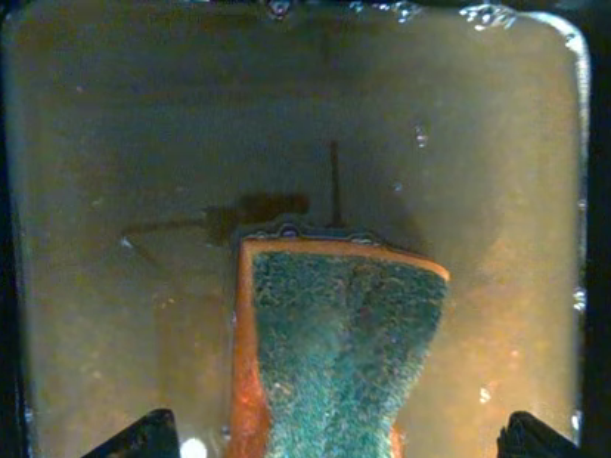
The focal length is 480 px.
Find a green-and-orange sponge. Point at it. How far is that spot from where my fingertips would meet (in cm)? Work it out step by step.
Where the fingertips would meet: at (335, 437), depth ≈ 9.5 cm
Green-and-orange sponge: at (337, 340), depth ≈ 11.8 cm
Ahead = object depth - fingertip depth = 11.8 - 9.5 = 2.3 cm
Right of the fingertips ≈ 0.0 cm
Down from the fingertips ≈ -1.6 cm
Distance = √(ahead² + right² + down²) = √(2.3² + 0.0² + (-1.6)²) = 2.8 cm
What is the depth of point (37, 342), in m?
0.135
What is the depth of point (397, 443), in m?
0.125
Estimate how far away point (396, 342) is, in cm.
12.0
